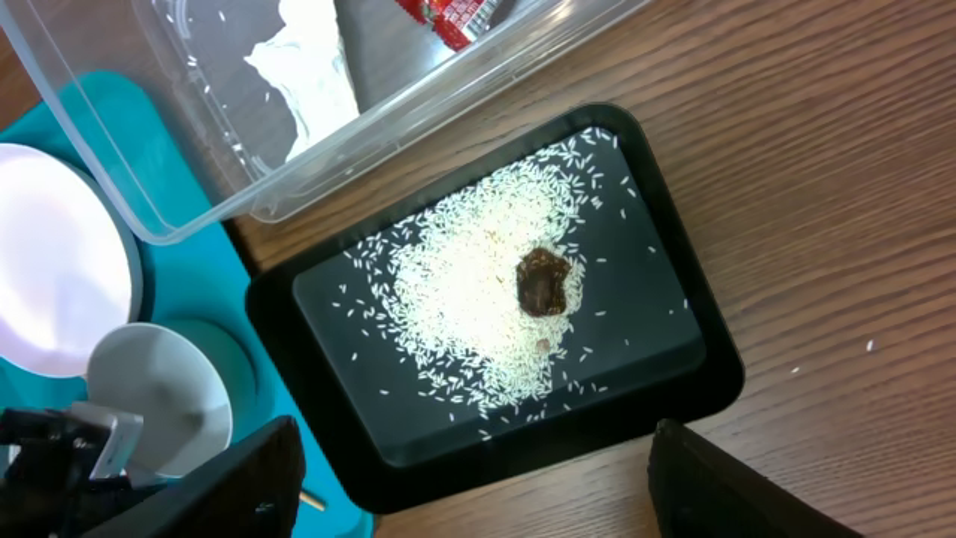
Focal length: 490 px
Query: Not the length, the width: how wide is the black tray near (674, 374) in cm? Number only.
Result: 20.0
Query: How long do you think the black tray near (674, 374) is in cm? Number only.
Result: 28.1
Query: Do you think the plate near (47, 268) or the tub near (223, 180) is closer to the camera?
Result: tub
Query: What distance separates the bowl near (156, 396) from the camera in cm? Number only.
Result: 38.3
